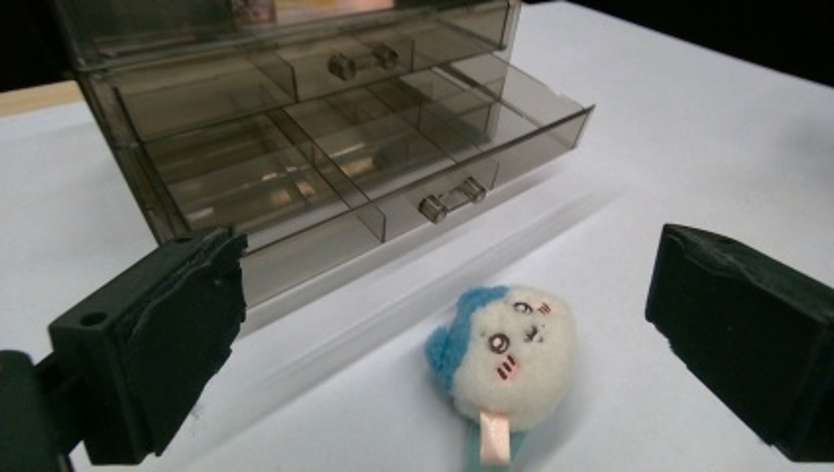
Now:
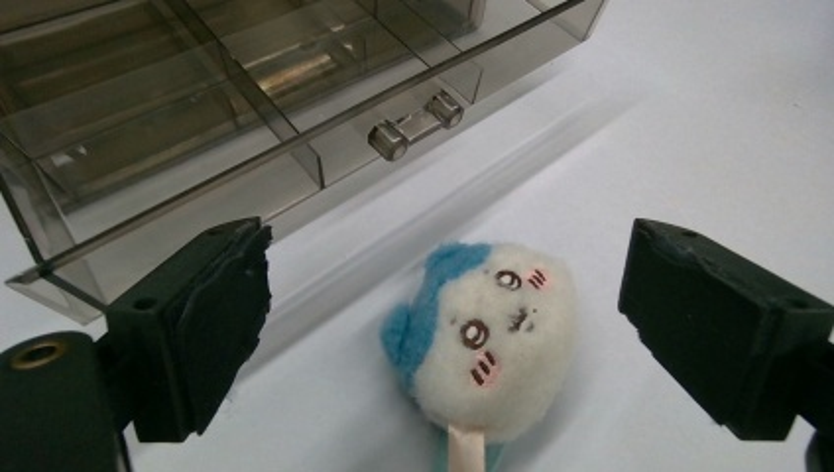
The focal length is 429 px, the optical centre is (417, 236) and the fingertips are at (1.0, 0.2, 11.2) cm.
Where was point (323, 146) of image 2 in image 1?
[387, 210]
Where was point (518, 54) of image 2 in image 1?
[524, 155]
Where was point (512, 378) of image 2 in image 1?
[528, 374]
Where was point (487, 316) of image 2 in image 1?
[508, 330]
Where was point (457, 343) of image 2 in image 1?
[486, 349]
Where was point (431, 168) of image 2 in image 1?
[459, 238]
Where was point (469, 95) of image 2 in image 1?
[488, 183]
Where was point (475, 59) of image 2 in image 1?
[493, 157]
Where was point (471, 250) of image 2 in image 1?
[493, 290]
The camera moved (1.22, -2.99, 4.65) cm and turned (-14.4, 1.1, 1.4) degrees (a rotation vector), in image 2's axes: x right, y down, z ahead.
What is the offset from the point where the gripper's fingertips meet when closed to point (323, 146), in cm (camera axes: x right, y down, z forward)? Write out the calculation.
Match in image 1: (387, 210)
Lens distortion: small
With the camera's turn undone = (387, 210) rotated by (14.4, -1.1, -1.4) degrees = (375, 98)
Disparity in x = 375 - 323 = 52 px
Pixels from centre = 375 - 417 = -42 px
Depth = (focal length * move right - pixels from centre * move ahead) / disparity = (429 * 1.22 - (-42) * 4.65) / 52 = (523.38 - (-195.3)) / 52 = 718.68 / 52 = 13.8 cm
Right of the camera = (x - centre x) * depth / focal length = (323 - 417) * 13.8 / 429 = -3.0 cm
Down from the camera = (y - centre y) * depth / focal length = (146 - 236) * 13.8 / 429 = -2.9 cm
From the fingertips = (right, down, depth) - fingertips = (-3.0, -2.9, 13.8) - (1.0, 0.2, 11.2) = (-4.0, -3.1, 2.6) cm
Between the fingers? no
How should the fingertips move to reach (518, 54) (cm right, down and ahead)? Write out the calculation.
Match in image 1: (524, 155)
Lens distortion: small
With the camera's turn undone = (524, 155) rotated by (14.4, -1.1, -1.4) degrees = (520, 33)
Disparity in y = 33 - 54 = -21 px
Pixels from centre = 33 - 236 = -203 px
Depth = (focal length * move down - pixels from centre * move ahead) / disparity = (429 * (-2.99) - (-203) * 4.65) / (-21) = (-1282.71 - (-943.95)) / (-21) = -338.76 / (-21) = 16.1 cm
Right of the camera = (x - centre x) * depth / focal length = (518 - 417) * 16.1 / 429 = 3.8 cm
Down from the camera = (y - centre y) * depth / focal length = (54 - 236) * 16.1 / 429 = -6.8 cm
From the fingertips = (right, down, depth) - fingertips = (3.8, -6.8, 16.1) - (1.0, 0.2, 11.2) = (2.8, -7.0, 4.9) cm
Between the fingers? no
